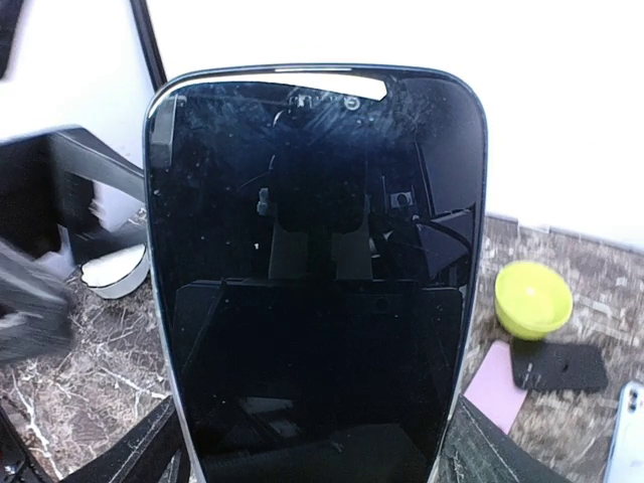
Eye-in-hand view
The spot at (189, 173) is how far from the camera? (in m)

I'd estimate 0.064m.

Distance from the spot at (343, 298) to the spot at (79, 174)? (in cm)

I'd say 11.8cm.

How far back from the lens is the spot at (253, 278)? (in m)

I'd say 0.069m.

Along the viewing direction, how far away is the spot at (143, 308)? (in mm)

507mm, roughly.

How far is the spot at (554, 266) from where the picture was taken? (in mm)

Looks like 470mm.

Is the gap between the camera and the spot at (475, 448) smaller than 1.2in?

No

